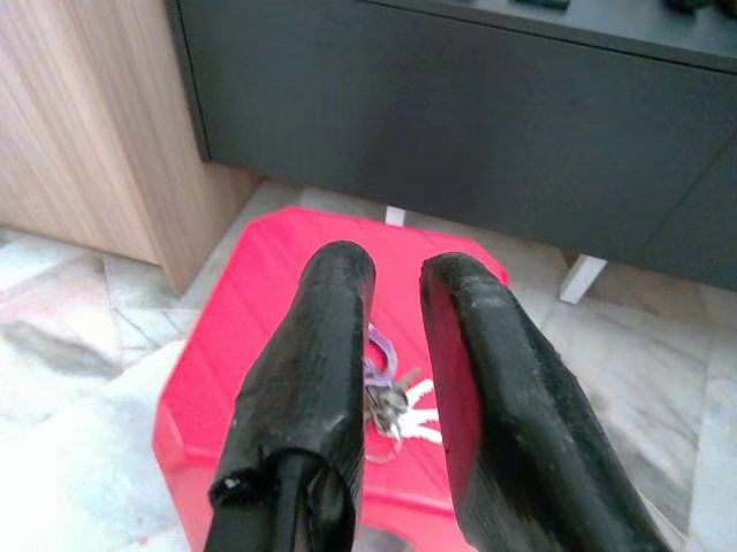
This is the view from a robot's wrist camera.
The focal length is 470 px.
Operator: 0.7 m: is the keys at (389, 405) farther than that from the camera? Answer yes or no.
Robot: No.
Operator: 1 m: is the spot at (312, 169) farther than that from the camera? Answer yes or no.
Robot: No.
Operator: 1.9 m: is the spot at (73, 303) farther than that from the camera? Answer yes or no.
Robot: No.
